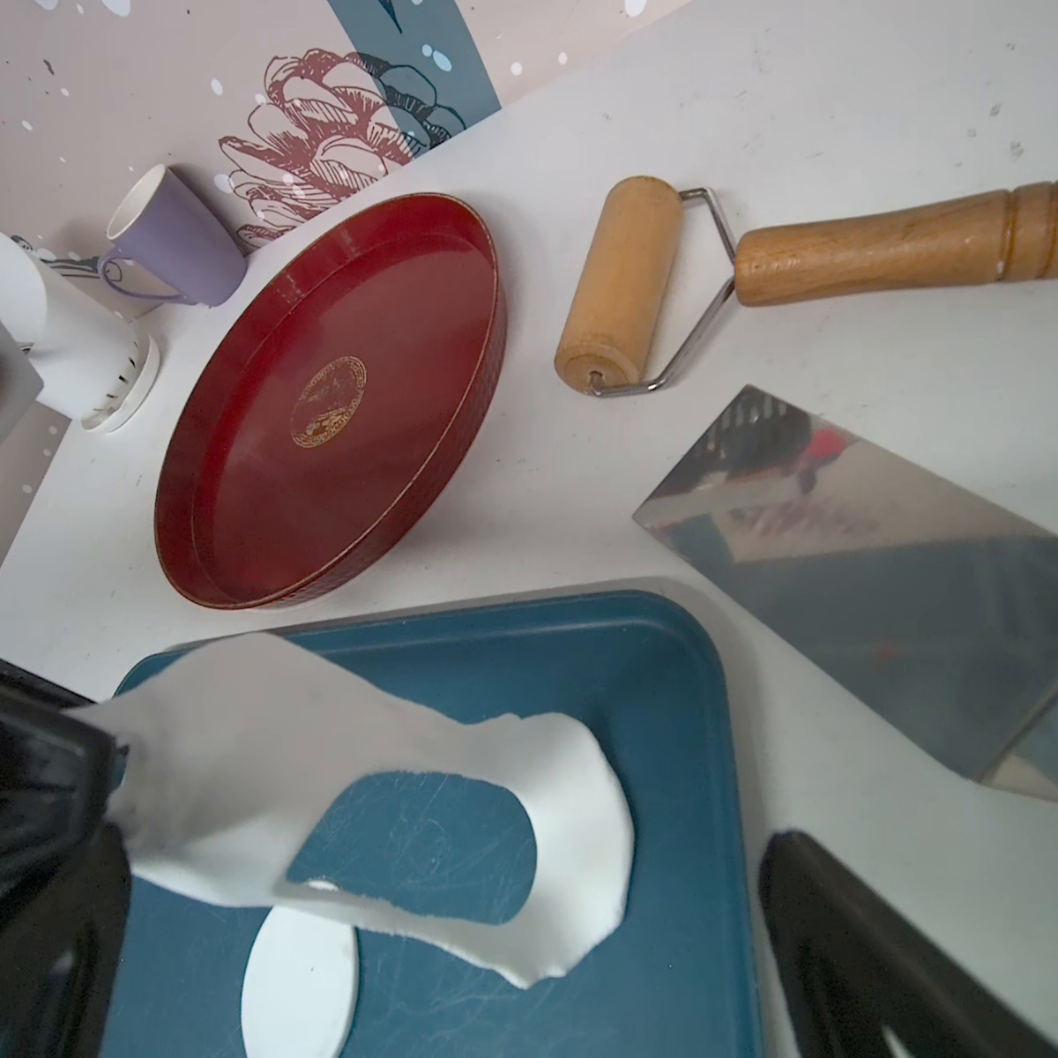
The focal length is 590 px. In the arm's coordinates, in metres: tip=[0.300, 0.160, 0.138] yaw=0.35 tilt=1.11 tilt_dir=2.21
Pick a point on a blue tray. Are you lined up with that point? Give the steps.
Blue tray: pixel (610, 659)
Spot straight below the gripper: (677, 896)
Error right in the picture ≈ -0.012 m
Error up in the picture ≈ 0.075 m
Picture right, in the arm's axes = (cos(yaw), sin(yaw)) = (cos(0.35), sin(0.35)) = (0.939, 0.343)
Picture up, in the arm's axes = (-sin(yaw), cos(yaw)) = (-0.343, 0.939)
Move = error right × picture right + error up × picture up = -0.012 × (0.939, 0.343) + 0.075 × (-0.343, 0.939) = (-0.037, 0.066) m
New position = tip + move = (0.300, 0.160) + (-0.037, 0.066) = (0.263, 0.226) m
Length of the move = √((-0.037)² + 0.066²) = 0.076 m
Lined up (within 0.02 m)? 0.076 ≥ 0.02, so no
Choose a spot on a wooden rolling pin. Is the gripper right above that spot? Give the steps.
Wooden rolling pin: pixel (1057, 229)
Spot straight below the gripper: (677, 896)
Error right in the picture ≈ 0.157 m
Error up in the picture ≈ 0.167 m
Picture right, in the arm's axes = (cos(yaw), sin(yaw)) = (cos(0.35), sin(0.35)) = (0.939, 0.343)
Picture up, in the arm's axes = (-sin(yaw), cos(yaw)) = (-0.343, 0.939)
Move = error right × picture right + error up × picture up = 0.157 × (0.939, 0.343) + 0.167 × (-0.343, 0.939) = (0.090, 0.211) m
New position = tip + move = (0.300, 0.160) + (0.090, 0.211) = (0.390, 0.371) m
Length of the move = √(0.090² + 0.211²) = 0.229 m
Lined up (within 0.02 m)? 0.229 ≥ 0.02, so no
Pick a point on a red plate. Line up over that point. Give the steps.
Red plate: pixel (334, 413)
Spot straight below the gripper: (677, 896)
Error right in the picture ≈ -0.183 m
Error up in the picture ≈ 0.271 m
Picture right, in the arm's axes = (cos(yaw), sin(yaw)) = (cos(0.35), sin(0.35)) = (0.939, 0.343)
Picture up, in the arm's axes = (-sin(yaw), cos(yaw)) = (-0.343, 0.939)
Move = error right × picture right + error up × picture up = -0.183 × (0.939, 0.343) + 0.271 × (-0.343, 0.939) = (-0.265, 0.192) m
New position = tip + move = (0.300, 0.160) + (-0.265, 0.192) = (0.035, 0.352) m
Length of the move = √((-0.265)² + 0.192²) = 0.327 m
Already lined up (within 0.02 m)? 0.327 ≥ 0.02, so no
